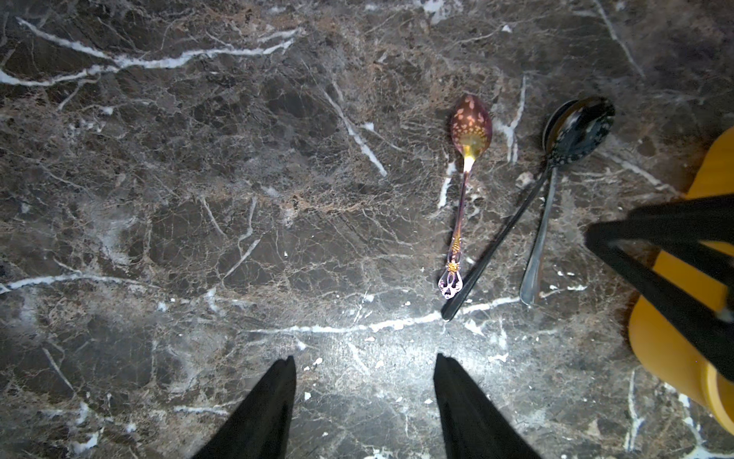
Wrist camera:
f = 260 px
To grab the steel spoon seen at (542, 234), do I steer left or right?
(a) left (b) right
(b)
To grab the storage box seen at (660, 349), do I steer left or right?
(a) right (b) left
(a)
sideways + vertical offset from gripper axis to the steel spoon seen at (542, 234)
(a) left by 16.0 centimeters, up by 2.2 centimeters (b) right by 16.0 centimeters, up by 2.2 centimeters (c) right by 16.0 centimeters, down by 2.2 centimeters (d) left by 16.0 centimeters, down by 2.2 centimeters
(c)
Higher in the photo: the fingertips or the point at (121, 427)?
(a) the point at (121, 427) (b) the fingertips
(b)
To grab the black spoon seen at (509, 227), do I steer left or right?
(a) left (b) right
(b)
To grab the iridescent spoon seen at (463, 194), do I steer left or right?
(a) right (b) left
(a)
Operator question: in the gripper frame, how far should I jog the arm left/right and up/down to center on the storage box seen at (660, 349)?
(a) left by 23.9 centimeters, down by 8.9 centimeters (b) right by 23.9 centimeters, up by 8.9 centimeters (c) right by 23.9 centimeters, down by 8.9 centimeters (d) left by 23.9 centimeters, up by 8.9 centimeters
(c)
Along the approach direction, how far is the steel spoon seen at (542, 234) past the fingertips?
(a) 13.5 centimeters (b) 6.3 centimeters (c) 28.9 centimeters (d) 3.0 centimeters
(a)
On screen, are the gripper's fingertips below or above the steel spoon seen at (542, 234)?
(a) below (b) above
(a)
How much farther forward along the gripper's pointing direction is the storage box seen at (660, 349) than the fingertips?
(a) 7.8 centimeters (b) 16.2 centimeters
(a)
